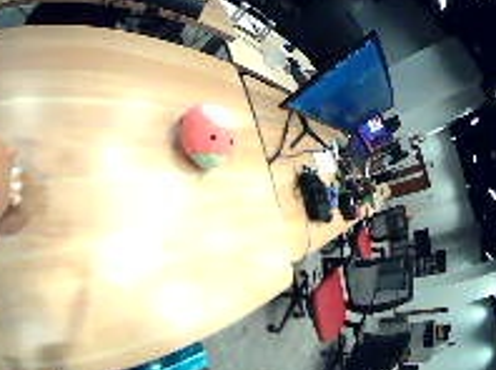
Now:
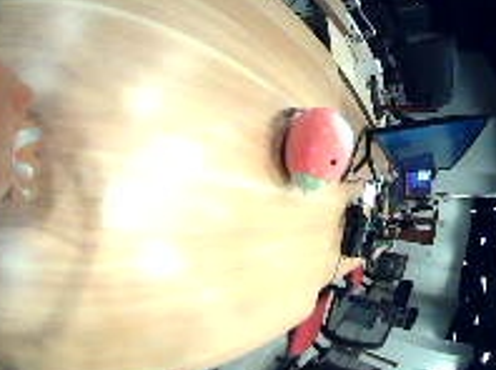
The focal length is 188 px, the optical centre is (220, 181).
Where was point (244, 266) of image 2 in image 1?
[179, 238]
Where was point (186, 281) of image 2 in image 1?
[130, 253]
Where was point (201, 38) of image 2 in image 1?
[103, 96]
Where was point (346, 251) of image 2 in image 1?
[311, 216]
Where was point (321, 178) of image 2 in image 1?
[210, 153]
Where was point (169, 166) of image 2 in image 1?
[97, 177]
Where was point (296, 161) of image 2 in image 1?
[189, 148]
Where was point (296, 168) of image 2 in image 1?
[192, 154]
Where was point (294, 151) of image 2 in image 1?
[185, 142]
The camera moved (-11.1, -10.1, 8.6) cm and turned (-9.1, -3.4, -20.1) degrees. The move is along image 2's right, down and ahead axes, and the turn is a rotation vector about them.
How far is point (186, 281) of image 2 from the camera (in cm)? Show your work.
In image 1: (130, 253)
Lens distortion: too large to triangulate
Depth: about 20.7 cm
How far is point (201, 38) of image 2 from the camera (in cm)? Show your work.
In image 1: (103, 96)
Lens distortion: too large to triangulate
Depth: about 20.5 cm
